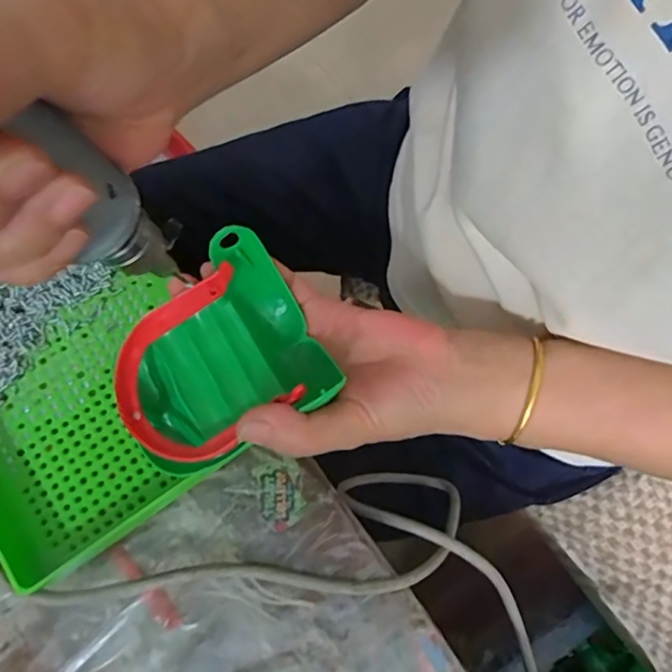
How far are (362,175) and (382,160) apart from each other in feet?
0.078

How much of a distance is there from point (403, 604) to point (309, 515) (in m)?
0.071

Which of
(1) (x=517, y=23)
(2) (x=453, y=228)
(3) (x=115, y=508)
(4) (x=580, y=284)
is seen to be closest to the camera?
(1) (x=517, y=23)

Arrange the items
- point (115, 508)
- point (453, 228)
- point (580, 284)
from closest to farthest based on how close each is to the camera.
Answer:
point (580, 284) < point (115, 508) < point (453, 228)

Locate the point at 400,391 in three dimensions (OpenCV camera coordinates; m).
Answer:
(0.031, 0.027, 0.254)

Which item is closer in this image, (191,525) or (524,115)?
(524,115)

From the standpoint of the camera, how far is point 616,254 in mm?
206

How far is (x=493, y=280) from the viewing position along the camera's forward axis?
1.055 ft

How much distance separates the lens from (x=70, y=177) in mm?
134

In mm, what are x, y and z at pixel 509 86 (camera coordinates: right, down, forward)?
(70, -101, 213)

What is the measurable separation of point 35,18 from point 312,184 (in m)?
0.388

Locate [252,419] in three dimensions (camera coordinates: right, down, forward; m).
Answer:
(-0.035, 0.035, 0.218)

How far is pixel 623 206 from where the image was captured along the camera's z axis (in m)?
0.194

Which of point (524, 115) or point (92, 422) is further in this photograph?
point (92, 422)

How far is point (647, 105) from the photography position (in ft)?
0.575

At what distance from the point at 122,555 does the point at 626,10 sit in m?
0.336

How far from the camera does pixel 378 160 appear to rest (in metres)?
0.489

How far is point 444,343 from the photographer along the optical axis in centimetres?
27.5

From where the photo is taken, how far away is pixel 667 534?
1.469ft

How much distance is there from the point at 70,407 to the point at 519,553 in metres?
0.602

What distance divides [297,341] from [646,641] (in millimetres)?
437

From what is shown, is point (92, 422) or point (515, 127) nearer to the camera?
point (515, 127)

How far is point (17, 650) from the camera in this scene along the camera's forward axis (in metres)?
0.282
